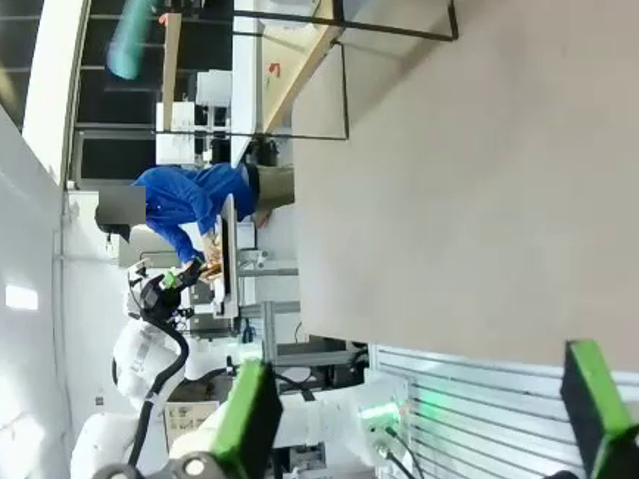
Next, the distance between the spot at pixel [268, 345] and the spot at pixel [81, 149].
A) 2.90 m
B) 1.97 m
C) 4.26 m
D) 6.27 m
C
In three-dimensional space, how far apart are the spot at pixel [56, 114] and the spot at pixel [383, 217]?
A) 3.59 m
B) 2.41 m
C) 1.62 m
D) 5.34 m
D
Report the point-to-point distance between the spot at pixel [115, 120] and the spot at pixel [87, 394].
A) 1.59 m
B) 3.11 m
B
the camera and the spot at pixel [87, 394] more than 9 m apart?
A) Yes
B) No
B
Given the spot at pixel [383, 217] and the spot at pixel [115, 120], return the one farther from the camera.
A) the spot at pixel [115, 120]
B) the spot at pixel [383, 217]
A
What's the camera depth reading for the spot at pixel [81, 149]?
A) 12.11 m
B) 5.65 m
B
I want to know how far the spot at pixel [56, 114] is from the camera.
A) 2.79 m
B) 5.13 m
B
